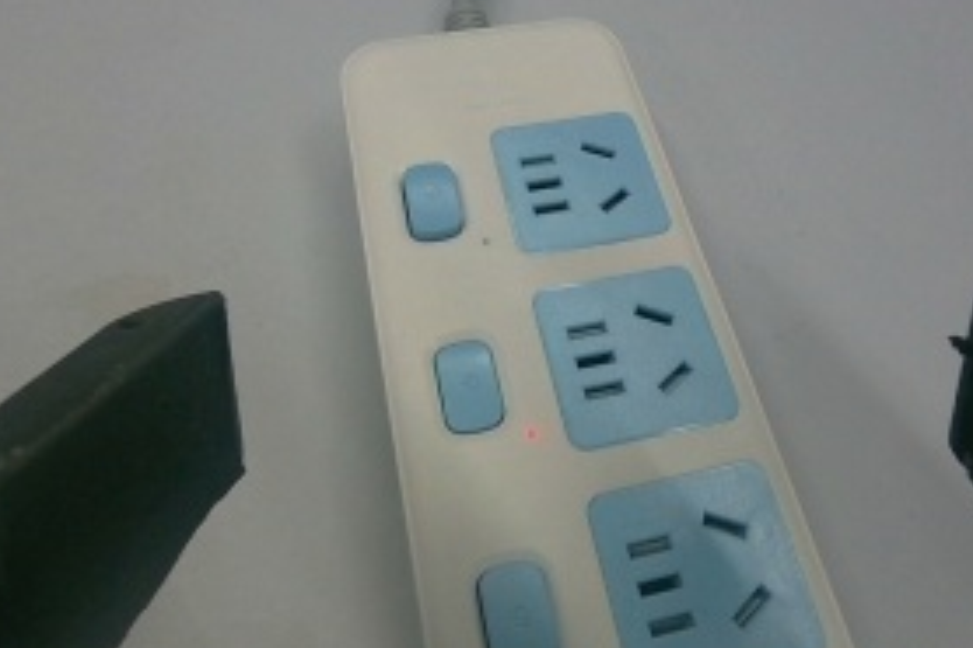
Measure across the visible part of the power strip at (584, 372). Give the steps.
Actual size ≈ 6.8 cm
Endpoints: (391, 402), (737, 349)
Apparent size = √((737 − 391)² + (402 − 349)²) = 350 px
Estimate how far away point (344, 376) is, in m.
0.17
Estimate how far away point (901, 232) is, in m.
0.20
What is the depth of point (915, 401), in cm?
17.7
